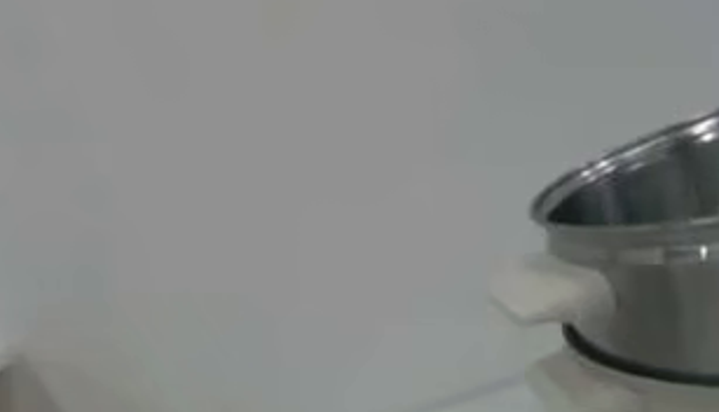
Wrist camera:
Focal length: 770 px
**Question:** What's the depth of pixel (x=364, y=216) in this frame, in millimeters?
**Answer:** ~749 millimeters.

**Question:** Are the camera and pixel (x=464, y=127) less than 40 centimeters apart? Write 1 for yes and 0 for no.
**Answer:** 0

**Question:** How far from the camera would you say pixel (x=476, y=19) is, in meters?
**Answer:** ~0.725 meters.

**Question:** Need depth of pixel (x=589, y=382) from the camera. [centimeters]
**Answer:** ~38.7 centimeters.

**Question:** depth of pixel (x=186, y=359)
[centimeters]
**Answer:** ~76.7 centimeters.

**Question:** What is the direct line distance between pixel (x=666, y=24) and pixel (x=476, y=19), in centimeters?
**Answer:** ~16.4 centimeters.

